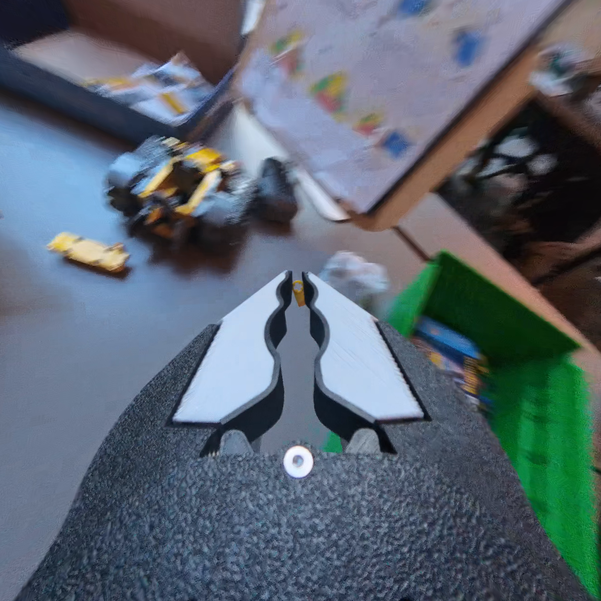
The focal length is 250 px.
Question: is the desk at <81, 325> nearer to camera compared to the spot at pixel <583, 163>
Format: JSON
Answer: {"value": true}

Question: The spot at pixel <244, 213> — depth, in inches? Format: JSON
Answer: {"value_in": 13.0}

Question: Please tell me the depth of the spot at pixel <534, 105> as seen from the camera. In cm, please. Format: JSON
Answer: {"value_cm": 113.7}

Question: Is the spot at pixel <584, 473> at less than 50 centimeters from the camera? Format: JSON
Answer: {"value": true}

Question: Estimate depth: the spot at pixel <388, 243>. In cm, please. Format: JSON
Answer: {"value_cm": 44.2}

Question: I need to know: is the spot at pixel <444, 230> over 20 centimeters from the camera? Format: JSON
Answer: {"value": true}

